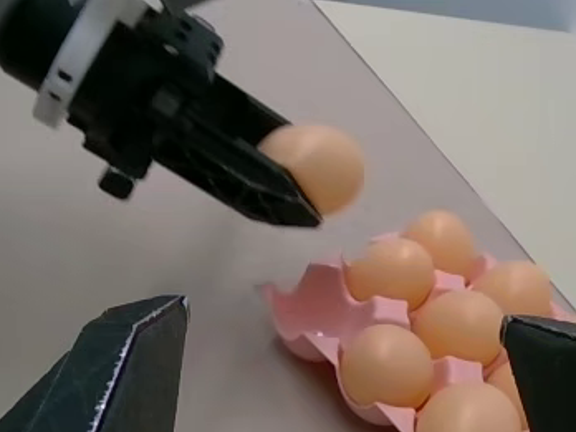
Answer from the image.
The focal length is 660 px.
The spot at pixel (x=158, y=129) or the spot at pixel (x=399, y=91): which one is nearer the camera?
Answer:
the spot at pixel (x=158, y=129)
Is the spot at pixel (x=427, y=393) less than 120 mm from the camera? Reply YES or NO.
Answer:
NO
Estimate the distance from the camera to the spot at pixel (x=166, y=9). Measure in mm.
Answer:
255 mm
